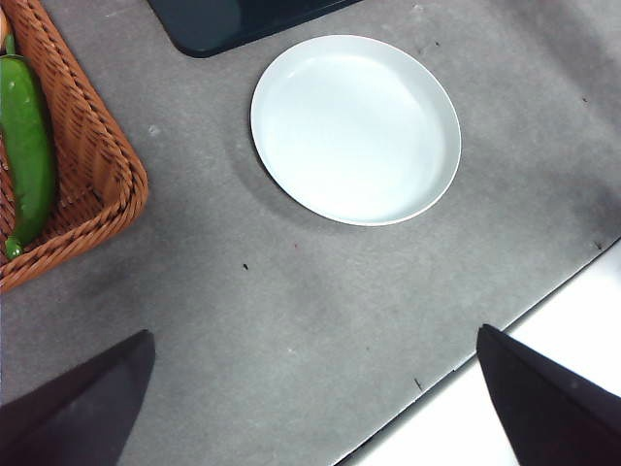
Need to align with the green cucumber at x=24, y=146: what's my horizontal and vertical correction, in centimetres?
Roughly 20.3 centimetres to the left and 2.1 centimetres up.
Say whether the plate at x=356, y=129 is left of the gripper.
no
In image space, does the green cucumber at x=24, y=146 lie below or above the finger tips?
In the picture, the green cucumber at x=24, y=146 is above the finger tips.
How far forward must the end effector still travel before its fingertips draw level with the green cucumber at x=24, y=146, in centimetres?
Around 20.2 centimetres forward.
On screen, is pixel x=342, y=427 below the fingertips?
Yes.
